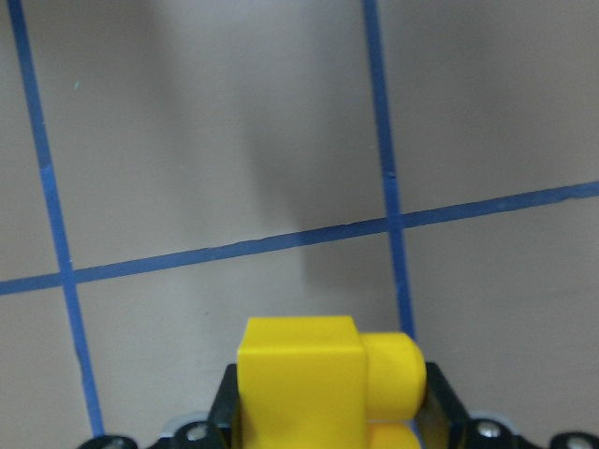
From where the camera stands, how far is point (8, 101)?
0.308 m

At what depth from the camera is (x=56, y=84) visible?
305 mm

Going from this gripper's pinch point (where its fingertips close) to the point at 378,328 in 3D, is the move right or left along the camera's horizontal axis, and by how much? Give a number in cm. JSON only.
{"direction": "right", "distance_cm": 4.3}

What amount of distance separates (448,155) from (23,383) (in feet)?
1.165

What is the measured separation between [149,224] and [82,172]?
6.0cm

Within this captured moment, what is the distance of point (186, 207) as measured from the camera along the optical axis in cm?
31.0

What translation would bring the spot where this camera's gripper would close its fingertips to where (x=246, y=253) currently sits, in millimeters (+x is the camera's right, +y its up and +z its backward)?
(-52, 38, -151)

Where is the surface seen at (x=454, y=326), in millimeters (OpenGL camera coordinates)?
(109, -72, -311)

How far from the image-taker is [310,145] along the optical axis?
0.303 metres

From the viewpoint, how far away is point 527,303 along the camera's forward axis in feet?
1.008

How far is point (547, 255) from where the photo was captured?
0.996 feet

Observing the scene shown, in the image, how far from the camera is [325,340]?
0.132 m

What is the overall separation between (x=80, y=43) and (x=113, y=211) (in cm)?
11.9

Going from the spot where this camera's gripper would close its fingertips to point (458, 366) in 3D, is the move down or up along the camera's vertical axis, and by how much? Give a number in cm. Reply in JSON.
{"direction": "down", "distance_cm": 4.4}

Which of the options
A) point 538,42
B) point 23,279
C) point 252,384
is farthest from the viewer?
point 23,279

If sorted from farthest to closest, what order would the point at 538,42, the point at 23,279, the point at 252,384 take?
1. the point at 23,279
2. the point at 538,42
3. the point at 252,384

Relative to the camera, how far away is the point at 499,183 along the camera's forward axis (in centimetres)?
30.0

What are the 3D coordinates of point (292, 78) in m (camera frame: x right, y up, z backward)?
(-0.007, 0.102, -0.299)

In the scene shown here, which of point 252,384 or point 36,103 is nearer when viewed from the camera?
point 252,384

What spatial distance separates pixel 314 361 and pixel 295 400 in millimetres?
13

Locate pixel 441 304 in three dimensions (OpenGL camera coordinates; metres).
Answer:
(0.099, -0.056, -0.310)

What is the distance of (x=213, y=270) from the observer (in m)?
0.313

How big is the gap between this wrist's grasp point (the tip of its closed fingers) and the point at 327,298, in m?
0.152

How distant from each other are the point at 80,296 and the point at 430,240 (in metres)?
0.257

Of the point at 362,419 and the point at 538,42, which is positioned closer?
the point at 362,419

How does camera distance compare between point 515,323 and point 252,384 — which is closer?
point 252,384

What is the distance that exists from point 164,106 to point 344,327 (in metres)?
0.229
